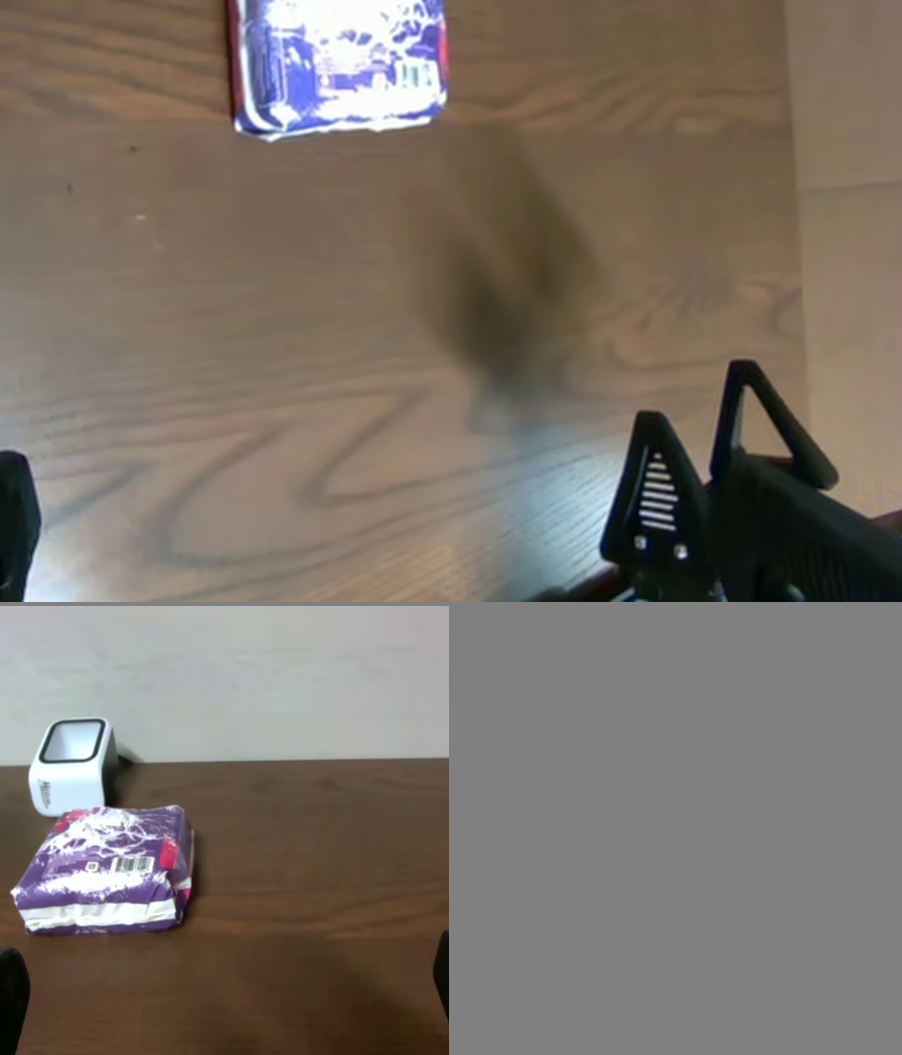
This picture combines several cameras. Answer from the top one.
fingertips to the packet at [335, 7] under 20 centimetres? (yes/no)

No

